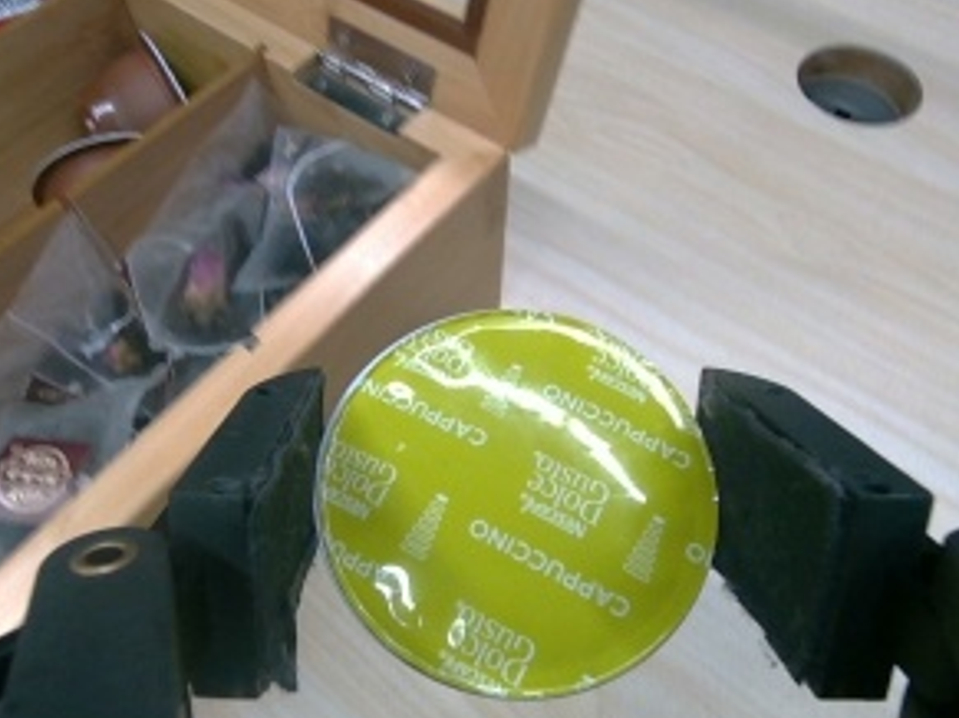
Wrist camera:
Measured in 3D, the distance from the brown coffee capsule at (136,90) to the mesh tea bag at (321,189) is 8.4 cm.
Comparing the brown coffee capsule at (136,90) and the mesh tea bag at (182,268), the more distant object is the brown coffee capsule.
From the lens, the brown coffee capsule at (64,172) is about 20.8 cm away.
